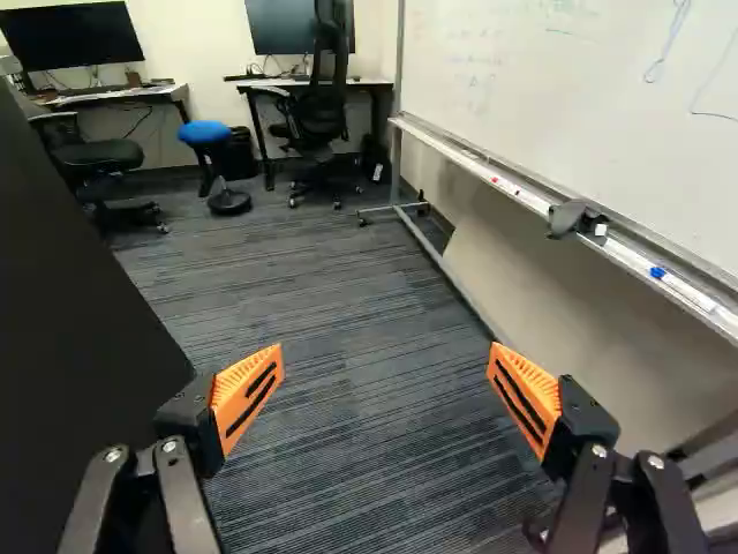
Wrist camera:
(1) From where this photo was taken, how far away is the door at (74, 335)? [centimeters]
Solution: 54.4
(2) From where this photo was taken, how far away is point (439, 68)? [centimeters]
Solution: 113.7
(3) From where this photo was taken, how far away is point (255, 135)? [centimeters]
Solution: 275.2
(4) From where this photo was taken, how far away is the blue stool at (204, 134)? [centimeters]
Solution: 176.5
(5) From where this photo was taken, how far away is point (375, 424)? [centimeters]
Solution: 96.1
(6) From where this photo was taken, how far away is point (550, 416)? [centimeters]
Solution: 11.5
